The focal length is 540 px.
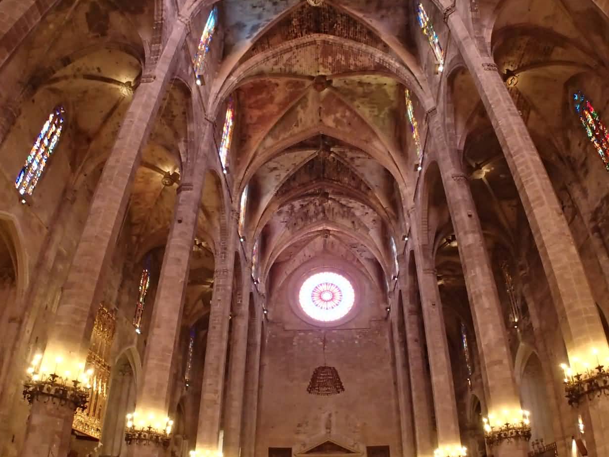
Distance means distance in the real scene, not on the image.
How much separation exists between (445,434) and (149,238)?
1711 centimetres

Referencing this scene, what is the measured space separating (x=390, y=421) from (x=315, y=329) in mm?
7957

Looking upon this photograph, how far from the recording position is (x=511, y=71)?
1909 cm

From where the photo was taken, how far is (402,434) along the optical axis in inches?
1253

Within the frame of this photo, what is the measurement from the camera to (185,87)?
19.7 m

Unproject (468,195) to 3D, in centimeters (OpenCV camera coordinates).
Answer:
(563, -113, 1865)

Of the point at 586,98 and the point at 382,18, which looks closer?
the point at 586,98

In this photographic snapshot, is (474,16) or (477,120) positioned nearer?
(474,16)

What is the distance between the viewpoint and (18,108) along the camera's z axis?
55.3 feet

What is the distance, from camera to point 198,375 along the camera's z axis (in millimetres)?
36998

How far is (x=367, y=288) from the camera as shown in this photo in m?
39.7

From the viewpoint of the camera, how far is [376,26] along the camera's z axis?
942 inches

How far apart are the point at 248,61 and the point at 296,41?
8.15 ft

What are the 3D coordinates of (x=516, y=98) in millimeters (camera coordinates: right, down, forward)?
(8032, -4894, 20723)

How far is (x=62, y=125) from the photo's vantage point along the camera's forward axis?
68.4 feet

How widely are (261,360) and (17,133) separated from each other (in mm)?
23122

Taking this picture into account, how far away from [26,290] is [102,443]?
410 inches

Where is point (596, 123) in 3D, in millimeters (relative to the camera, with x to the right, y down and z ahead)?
(10132, -3649, 18957)

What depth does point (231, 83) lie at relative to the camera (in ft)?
77.6

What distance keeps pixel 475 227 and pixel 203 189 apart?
10.8 m

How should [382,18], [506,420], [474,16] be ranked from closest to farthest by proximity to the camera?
1. [506,420]
2. [474,16]
3. [382,18]

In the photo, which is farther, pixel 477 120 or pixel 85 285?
pixel 477 120

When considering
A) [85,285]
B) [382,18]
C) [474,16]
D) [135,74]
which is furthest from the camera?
[382,18]
